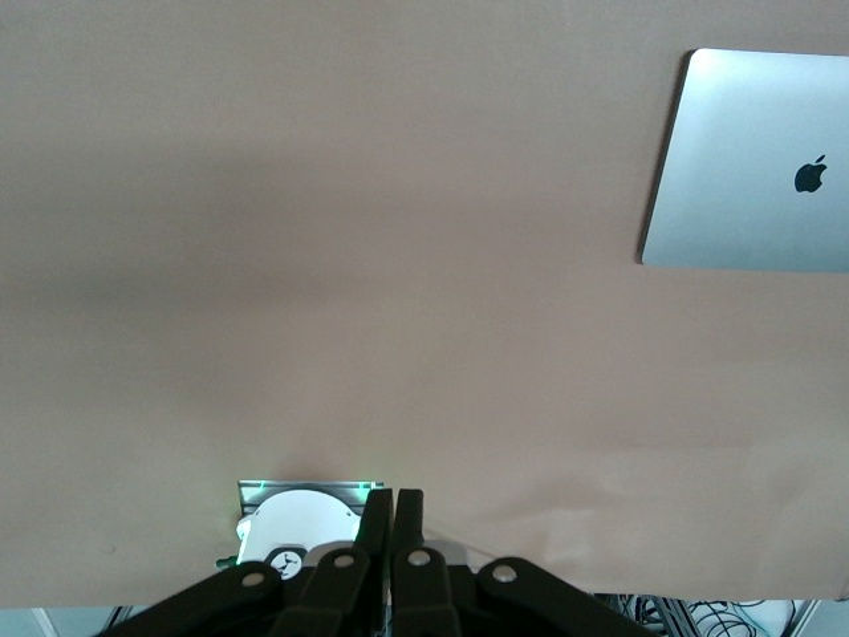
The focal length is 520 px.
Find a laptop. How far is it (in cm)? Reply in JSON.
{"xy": [752, 182], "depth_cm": 52.3}
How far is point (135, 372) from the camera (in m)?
0.603
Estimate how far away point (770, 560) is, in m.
0.804
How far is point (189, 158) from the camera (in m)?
0.494
